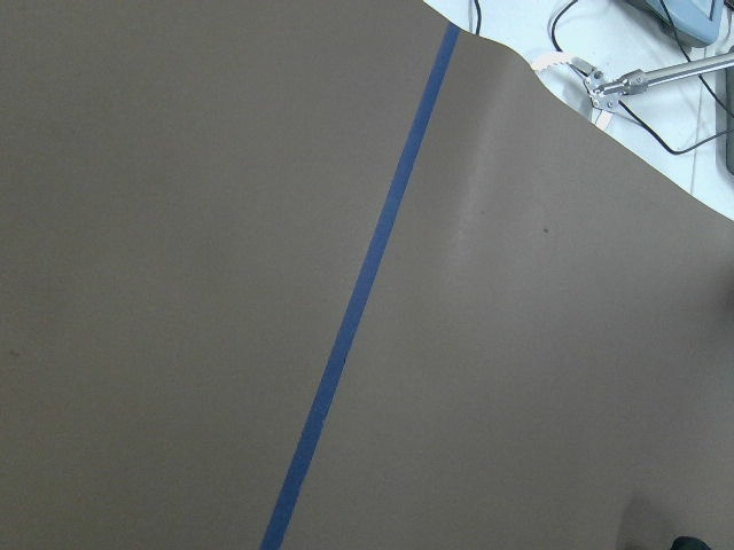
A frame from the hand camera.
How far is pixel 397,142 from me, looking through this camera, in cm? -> 34.9 cm
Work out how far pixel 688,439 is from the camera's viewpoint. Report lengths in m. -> 0.409 m
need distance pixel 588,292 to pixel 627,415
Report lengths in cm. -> 9.3 cm
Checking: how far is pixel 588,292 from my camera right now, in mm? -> 398 mm
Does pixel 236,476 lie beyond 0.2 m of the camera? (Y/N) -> Y
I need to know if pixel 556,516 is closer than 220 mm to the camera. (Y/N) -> N
